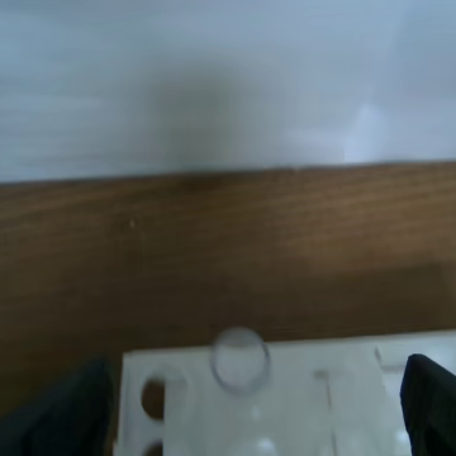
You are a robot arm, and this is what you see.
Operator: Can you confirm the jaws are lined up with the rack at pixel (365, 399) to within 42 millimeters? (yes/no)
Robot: No.
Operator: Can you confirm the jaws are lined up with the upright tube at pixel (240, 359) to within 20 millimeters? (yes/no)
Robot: No.
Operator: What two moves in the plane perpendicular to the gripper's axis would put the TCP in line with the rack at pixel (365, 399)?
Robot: You'd move 3.7 centimeters to the right and 4.6 centimeters down.
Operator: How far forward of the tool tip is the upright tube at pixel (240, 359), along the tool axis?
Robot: About 4.3 centimeters, forward only.
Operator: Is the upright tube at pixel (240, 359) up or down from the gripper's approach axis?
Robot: It's down in the gripper's frame.
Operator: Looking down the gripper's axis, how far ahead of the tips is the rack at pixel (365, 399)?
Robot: The rack at pixel (365, 399) is 3.6 centimeters ahead.
